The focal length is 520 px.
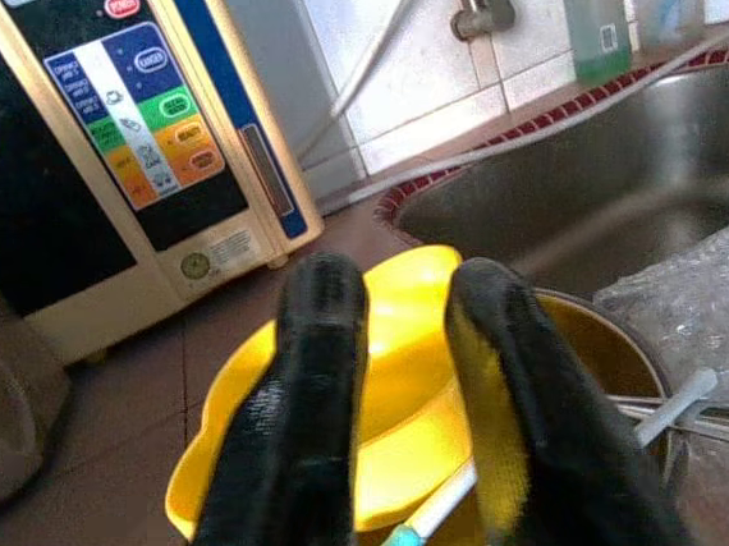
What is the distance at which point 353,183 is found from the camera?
54.6cm

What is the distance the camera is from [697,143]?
0.544 m

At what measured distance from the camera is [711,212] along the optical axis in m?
0.530

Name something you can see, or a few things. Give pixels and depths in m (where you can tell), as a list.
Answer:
- metal bowl [609, 347]: 0.178 m
- yellow bowl [393, 386]

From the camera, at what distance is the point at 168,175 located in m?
0.332

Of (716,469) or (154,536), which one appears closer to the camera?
(716,469)

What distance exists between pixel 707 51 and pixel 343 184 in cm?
40.2

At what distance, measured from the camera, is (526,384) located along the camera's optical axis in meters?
0.065

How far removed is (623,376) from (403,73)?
0.440m

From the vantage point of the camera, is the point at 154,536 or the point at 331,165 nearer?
the point at 154,536

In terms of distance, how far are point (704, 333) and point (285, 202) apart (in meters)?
0.275

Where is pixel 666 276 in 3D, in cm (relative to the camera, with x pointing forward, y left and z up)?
(18.3, -10.9, -0.1)

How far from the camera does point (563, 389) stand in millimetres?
63

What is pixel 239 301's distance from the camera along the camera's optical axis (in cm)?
38.3

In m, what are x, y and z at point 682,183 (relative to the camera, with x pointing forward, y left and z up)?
(0.560, -0.351, 0.099)

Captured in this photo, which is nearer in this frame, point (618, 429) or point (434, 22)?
point (618, 429)

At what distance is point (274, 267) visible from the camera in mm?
402

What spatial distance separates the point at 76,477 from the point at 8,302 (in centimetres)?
11.6
